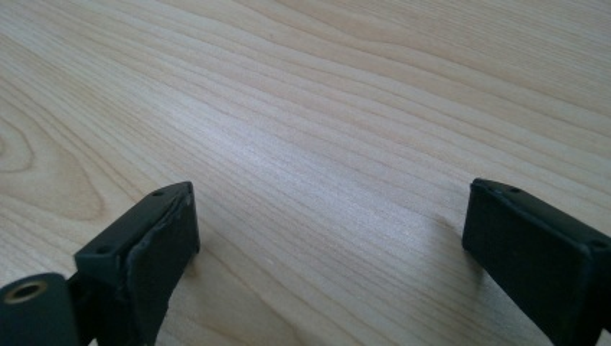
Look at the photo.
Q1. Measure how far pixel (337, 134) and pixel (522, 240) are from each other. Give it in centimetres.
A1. 7.0 cm

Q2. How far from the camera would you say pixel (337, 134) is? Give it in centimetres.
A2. 12.1 cm

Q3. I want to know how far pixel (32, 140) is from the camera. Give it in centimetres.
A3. 11.9 cm

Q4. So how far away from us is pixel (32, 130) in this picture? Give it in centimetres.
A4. 12.1 cm

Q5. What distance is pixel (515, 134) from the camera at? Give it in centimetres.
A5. 12.2 cm

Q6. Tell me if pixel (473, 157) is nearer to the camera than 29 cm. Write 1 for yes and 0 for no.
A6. 1

